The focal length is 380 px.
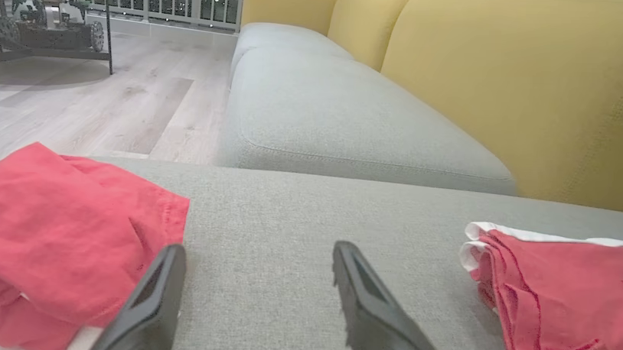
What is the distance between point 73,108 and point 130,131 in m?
0.318

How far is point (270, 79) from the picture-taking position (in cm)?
95.7

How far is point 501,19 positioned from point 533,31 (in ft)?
0.396

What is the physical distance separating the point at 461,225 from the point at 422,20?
1.053 m

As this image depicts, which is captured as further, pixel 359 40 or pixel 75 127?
pixel 359 40

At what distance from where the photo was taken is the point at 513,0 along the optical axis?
930 mm

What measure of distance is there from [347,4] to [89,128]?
1.502m

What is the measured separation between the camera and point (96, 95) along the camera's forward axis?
161.3cm

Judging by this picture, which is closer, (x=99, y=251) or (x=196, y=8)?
(x=99, y=251)

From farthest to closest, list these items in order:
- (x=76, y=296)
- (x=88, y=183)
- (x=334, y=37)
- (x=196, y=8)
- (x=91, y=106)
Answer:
1. (x=196, y=8)
2. (x=334, y=37)
3. (x=91, y=106)
4. (x=88, y=183)
5. (x=76, y=296)

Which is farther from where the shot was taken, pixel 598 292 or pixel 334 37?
pixel 334 37

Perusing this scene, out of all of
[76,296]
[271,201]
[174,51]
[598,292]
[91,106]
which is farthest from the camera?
[174,51]

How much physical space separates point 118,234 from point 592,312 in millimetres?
300

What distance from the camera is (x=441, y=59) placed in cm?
113.2

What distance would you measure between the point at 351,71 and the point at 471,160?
0.601m

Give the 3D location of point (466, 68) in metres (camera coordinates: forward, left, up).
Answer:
(1.011, -0.379, 0.265)

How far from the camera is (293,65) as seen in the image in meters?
1.171

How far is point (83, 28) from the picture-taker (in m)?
2.180

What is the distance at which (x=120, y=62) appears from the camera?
2.187 meters

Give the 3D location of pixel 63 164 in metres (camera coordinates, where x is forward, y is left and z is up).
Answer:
(0.229, 0.165, 0.008)

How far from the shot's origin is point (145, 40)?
112.20 inches

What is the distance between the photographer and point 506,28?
0.904 meters

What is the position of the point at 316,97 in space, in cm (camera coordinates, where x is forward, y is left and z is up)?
(84.8, -0.7, 17.0)
